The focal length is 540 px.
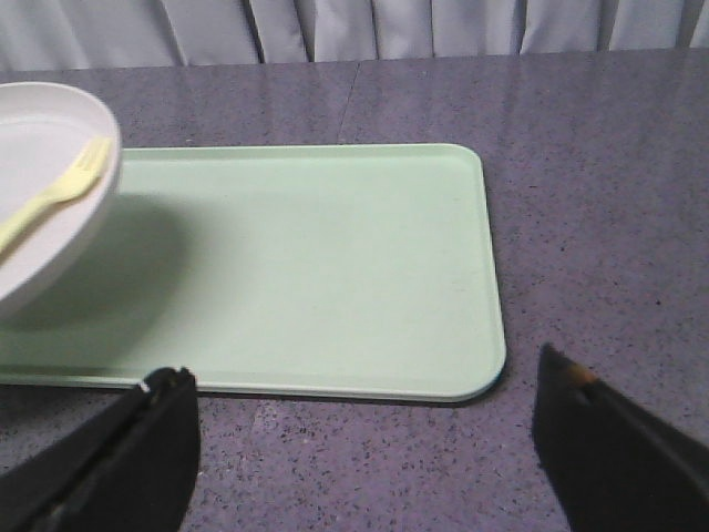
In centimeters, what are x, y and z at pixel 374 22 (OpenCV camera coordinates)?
(2.9, -28.0, 66.8)

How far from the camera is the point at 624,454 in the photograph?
0.081 meters

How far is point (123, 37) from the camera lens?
716mm

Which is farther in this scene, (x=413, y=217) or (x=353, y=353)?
(x=413, y=217)

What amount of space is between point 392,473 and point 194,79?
1.841ft

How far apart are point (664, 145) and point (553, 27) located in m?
0.240

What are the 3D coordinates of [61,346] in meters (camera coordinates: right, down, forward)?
(-0.185, 0.060, 0.352)

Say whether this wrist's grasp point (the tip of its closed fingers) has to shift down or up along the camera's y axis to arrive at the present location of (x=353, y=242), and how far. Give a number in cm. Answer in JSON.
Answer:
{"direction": "up", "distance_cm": 4.0}

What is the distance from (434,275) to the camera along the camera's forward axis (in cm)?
37.3

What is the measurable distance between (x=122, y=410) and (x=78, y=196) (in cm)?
29.3

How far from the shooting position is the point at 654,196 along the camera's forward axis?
42.4 cm

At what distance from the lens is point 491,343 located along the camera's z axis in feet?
1.060

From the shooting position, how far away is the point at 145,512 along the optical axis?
93 millimetres

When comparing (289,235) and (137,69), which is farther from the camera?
(137,69)

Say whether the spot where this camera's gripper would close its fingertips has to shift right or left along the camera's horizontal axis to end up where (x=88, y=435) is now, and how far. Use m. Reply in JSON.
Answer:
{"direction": "left", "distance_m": 0.044}

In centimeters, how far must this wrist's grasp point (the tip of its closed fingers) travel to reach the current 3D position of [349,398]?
19.7

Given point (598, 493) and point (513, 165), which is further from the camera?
point (513, 165)

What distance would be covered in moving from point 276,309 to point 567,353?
181 mm

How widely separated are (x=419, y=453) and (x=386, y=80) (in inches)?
18.38

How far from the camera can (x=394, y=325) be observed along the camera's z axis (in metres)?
0.343

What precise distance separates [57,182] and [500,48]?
527 mm

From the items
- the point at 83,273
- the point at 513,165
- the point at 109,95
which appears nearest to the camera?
the point at 83,273

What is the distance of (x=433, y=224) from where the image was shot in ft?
1.362

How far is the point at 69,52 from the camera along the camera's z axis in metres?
0.742

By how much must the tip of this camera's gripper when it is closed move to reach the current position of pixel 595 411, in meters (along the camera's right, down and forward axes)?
(0.037, -0.006, -0.027)

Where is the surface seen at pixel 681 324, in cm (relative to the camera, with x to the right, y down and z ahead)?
(19.7, 4.2, 32.8)

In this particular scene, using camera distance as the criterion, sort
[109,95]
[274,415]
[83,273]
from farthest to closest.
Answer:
[109,95], [83,273], [274,415]
